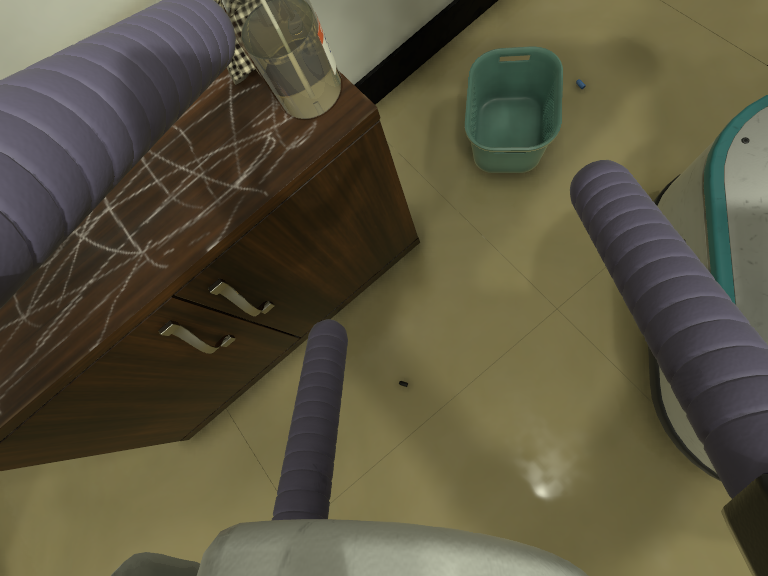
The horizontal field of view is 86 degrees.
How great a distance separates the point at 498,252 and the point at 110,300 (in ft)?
2.02

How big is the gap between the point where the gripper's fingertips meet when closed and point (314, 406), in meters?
0.07

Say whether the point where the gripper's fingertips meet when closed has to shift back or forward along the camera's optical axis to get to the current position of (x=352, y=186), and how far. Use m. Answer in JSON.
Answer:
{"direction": "forward", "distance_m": 0.370}

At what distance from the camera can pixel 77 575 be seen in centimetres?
78.6

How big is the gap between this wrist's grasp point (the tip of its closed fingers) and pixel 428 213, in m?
0.70

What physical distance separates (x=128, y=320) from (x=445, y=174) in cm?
62.5

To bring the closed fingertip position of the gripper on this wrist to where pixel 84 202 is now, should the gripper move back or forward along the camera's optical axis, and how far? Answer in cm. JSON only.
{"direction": "back", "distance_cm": 8.6}

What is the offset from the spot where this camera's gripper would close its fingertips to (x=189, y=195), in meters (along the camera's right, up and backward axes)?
(-0.210, 0.072, -0.308)

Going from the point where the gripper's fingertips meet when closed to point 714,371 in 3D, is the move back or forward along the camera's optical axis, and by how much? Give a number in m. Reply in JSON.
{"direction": "back", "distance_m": 0.068}

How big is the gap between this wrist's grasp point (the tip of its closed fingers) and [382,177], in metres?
0.42

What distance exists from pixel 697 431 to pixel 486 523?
0.71 m

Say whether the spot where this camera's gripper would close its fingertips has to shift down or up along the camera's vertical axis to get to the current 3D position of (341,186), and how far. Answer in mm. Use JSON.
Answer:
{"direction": "up", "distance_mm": 93}

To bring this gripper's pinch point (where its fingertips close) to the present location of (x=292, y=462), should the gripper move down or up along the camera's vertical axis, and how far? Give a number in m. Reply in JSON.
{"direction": "down", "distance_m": 0.084}

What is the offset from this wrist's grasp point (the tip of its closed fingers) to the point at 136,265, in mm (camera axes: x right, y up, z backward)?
(-262, -4, -300)

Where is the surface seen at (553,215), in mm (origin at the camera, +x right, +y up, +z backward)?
(318, 136, -774)

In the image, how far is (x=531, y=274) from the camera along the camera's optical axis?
0.76m

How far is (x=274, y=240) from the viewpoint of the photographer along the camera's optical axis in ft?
1.60

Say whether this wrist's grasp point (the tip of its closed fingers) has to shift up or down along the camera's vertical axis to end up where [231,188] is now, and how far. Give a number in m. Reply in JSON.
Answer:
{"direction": "up", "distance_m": 0.077}

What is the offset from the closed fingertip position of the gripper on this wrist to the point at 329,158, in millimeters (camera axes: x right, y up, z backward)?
(-57, 109, -300)

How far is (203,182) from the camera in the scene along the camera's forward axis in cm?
44.7
